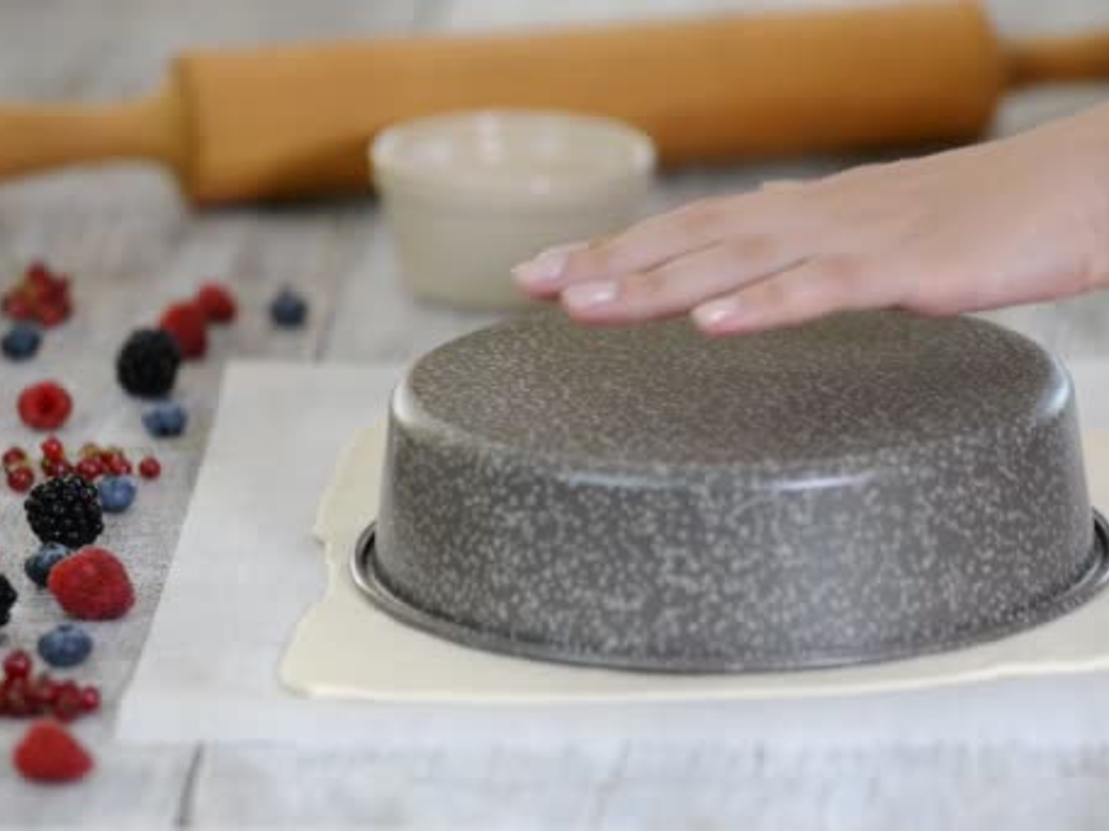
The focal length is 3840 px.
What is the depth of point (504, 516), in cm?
110.2
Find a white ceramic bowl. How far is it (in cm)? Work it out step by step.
Pixel: (502, 195)
Endpoints: (387, 224), (652, 154)
Span in pixels = sqrt((652 - 387)**2 + (224 - 154)**2) = 274 px
Actual span ~ 10.5 cm
Depth = focal length * actual span / span in pixels = 3840 * 10.5 / 274 = 147.2 cm
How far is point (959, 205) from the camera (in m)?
1.165
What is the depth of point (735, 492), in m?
1.078
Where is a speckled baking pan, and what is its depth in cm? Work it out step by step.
Pixel: (735, 496)
Endpoints: (385, 496), (1078, 489)
Span in pixels = sqrt((1078 - 385)**2 + (496 - 489)**2) = 693 px
Actual span ~ 20.0 cm
Depth = focal length * actual span / span in pixels = 3840 * 20.0 / 693 = 110.8 cm
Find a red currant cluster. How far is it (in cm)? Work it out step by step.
Pixel: (79, 467)
Endpoints: (3, 465), (159, 462)
Span in pixels = sqrt((159 - 3)**2 + (465 - 462)**2) = 156 px
Actual span ~ 5.2 cm
Depth = focal length * actual span / span in pixels = 3840 * 5.2 / 156 = 128.0 cm
